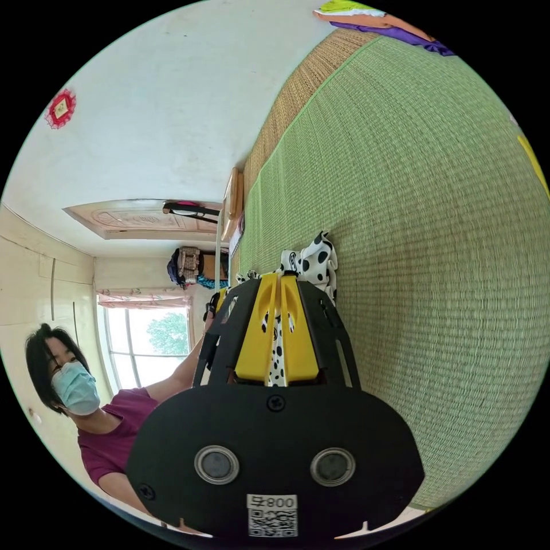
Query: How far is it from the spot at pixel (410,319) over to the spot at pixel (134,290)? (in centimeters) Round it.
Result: 359 centimetres
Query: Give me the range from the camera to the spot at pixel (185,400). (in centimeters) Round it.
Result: 4 centimetres
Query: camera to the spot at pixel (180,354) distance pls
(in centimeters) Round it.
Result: 283 centimetres
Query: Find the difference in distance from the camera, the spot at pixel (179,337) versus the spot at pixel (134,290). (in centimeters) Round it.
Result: 51 centimetres
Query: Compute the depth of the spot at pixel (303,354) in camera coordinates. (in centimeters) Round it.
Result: 7 centimetres
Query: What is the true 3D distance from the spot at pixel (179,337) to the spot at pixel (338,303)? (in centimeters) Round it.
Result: 355 centimetres
